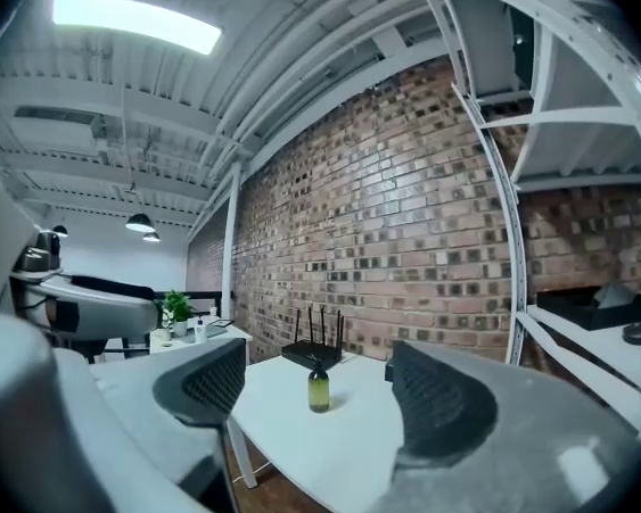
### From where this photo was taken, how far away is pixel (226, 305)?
around 161.9 cm

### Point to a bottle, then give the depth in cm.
(318, 389), 39.6 cm

